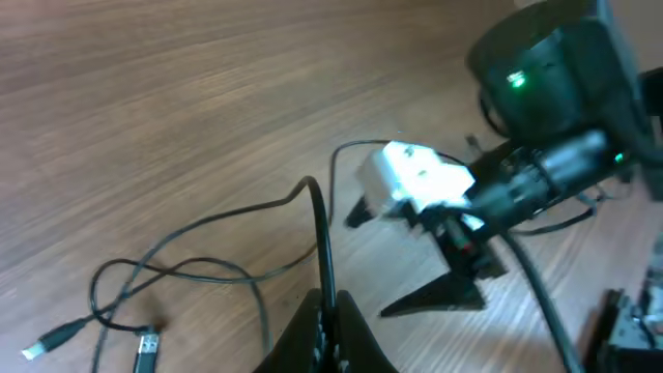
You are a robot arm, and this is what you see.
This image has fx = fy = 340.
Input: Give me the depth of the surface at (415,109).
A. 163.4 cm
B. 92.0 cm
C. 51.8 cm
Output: C. 51.8 cm
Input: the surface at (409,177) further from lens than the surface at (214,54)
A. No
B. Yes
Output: A. No
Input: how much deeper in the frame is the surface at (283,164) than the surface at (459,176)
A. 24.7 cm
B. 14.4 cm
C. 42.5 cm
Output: B. 14.4 cm
